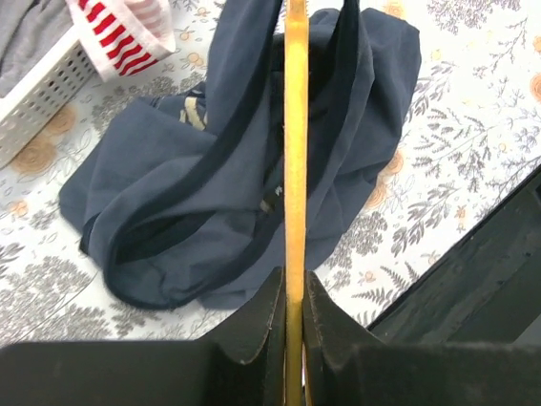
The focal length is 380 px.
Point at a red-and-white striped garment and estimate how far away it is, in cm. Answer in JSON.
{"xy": [126, 33], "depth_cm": 27.8}
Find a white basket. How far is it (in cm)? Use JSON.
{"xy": [52, 83], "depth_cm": 30.3}
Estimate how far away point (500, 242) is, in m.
0.42
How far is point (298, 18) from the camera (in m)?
0.10
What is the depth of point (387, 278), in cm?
39.1
